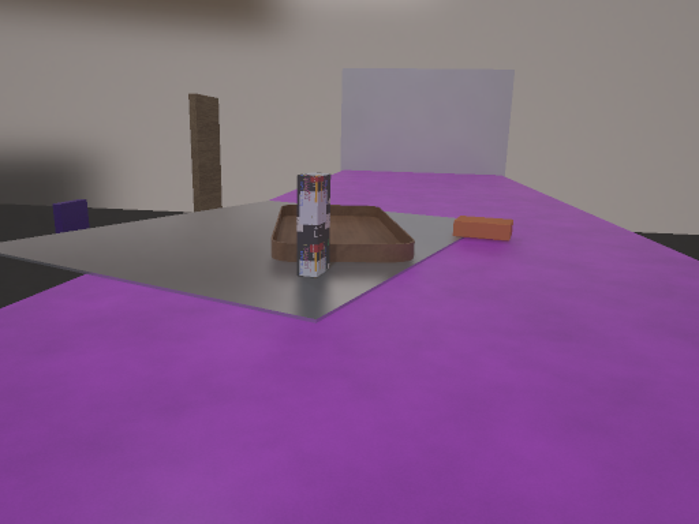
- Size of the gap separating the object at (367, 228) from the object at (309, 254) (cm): 1.9 centimeters
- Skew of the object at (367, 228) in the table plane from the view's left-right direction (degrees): 85 deg
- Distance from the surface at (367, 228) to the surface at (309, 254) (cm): 23.3 centimeters
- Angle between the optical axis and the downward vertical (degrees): 76 deg
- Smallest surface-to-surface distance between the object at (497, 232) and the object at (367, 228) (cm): 6.9 centimeters
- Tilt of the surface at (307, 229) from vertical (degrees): 0 deg
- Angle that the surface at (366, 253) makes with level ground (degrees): 90 deg
